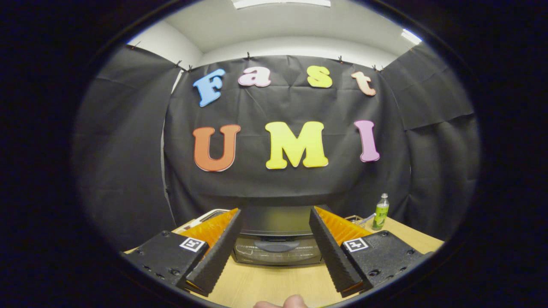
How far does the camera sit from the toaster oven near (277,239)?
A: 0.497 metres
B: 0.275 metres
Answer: B
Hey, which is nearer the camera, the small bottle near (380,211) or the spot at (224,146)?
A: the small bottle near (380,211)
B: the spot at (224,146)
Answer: A
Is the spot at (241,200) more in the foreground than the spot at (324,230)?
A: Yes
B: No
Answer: B
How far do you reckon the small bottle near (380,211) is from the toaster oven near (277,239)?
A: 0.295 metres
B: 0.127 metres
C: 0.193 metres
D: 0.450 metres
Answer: D
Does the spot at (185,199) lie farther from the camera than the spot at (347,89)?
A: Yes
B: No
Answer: B
